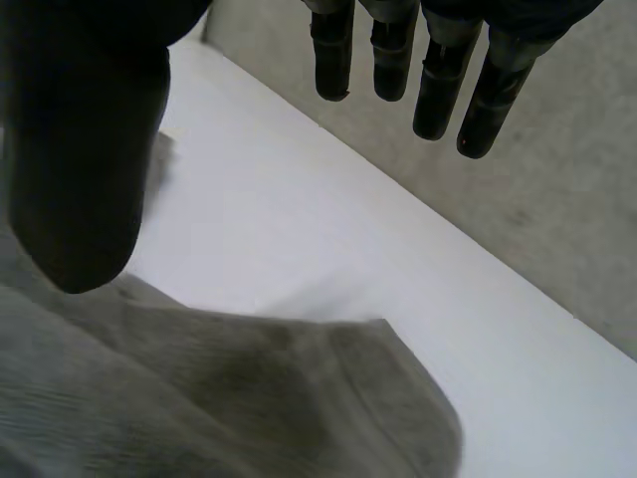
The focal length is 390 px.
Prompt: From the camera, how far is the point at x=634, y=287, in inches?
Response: About 21.2 inches

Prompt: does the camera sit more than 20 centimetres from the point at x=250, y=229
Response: Yep

